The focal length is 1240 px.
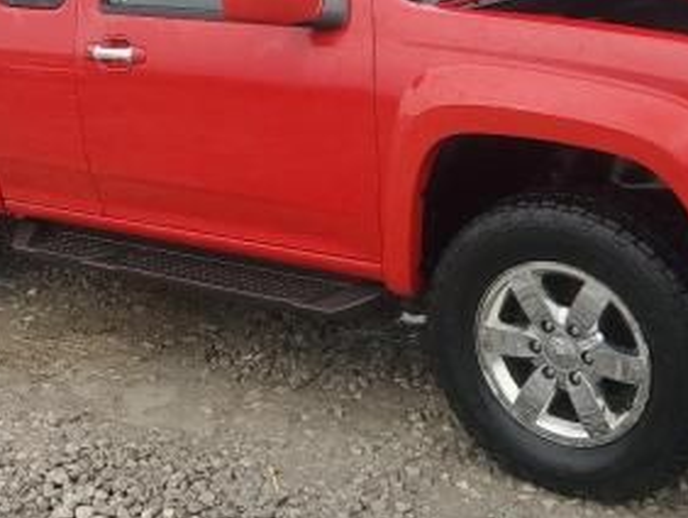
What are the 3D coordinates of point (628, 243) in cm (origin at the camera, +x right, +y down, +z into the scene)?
(73, -4, 317)

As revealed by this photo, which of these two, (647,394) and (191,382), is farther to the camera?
(191,382)

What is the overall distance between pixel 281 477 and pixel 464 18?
1477mm

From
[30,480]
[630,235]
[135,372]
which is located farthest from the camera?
[135,372]

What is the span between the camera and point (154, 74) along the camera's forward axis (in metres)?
3.97

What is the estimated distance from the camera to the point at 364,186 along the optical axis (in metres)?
3.62

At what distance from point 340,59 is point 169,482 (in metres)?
1.37

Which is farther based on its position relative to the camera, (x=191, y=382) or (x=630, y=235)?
(x=191, y=382)

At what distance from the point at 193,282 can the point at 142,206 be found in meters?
0.38

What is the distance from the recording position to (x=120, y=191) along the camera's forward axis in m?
4.32

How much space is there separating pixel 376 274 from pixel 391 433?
565mm

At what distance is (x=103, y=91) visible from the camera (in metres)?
4.13

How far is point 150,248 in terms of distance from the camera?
14.5 feet

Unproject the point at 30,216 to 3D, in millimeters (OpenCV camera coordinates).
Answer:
(-1196, -165, 4735)

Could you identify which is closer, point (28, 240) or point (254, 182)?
point (254, 182)

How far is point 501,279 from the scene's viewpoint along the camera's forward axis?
11.2 feet

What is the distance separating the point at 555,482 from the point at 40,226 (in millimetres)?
2308

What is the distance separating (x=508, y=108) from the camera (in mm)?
3232

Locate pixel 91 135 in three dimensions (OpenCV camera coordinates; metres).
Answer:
(-0.87, -0.43, 4.26)

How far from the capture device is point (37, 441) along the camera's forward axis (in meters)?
4.11

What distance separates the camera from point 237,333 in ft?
15.9

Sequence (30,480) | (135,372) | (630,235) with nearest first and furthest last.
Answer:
1. (630,235)
2. (30,480)
3. (135,372)

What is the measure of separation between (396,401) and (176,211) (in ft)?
3.21
